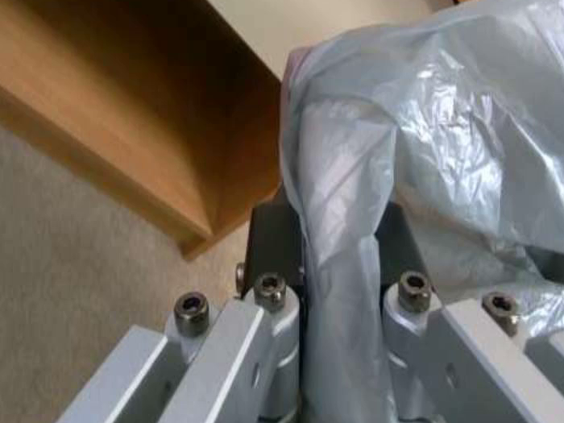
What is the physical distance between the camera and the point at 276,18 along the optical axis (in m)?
0.312

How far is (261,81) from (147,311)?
28.8 centimetres

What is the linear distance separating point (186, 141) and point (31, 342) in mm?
252

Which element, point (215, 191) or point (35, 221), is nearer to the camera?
point (35, 221)

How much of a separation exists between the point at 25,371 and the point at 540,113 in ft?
1.472

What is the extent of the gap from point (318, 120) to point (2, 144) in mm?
432

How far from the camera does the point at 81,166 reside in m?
0.463

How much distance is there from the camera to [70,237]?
1.483 ft

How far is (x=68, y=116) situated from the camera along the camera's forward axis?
1.370 ft

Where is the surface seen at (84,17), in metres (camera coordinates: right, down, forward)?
(-0.239, -0.176, 0.465)

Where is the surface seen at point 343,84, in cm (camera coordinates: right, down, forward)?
(2.0, -3.1, 12.8)

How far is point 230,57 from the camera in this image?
0.665 metres

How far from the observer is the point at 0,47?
0.380 metres

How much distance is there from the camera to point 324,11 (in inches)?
11.99

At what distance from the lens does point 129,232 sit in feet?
1.673

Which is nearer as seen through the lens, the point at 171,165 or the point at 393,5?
the point at 393,5

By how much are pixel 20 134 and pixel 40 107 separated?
0.188 ft

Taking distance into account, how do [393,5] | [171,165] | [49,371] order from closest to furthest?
[393,5] < [49,371] < [171,165]

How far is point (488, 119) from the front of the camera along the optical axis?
0.437 feet

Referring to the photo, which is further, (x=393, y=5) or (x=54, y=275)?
(x=54, y=275)

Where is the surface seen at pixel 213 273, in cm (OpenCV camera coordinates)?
(-10.5, 7.0, 60.2)

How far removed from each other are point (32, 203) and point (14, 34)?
0.134 m

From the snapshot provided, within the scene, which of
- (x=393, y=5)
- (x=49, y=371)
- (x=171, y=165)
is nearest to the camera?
(x=393, y=5)
